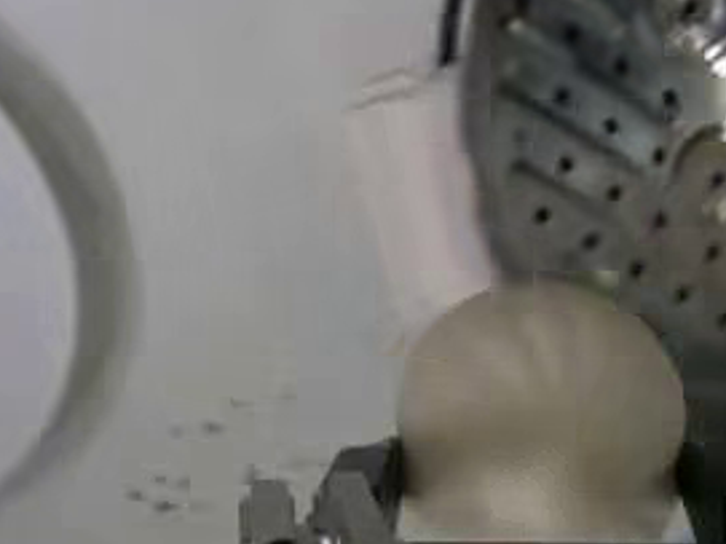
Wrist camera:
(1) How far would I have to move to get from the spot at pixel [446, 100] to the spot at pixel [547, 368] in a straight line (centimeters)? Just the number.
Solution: 12.0
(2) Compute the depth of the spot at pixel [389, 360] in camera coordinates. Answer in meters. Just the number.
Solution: 0.545
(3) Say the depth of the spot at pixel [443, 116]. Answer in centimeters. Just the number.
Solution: 30.4
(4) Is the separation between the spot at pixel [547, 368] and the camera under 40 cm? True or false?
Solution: true
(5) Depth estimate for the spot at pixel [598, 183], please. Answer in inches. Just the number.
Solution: 14.4
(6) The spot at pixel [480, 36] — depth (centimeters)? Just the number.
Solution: 30.0
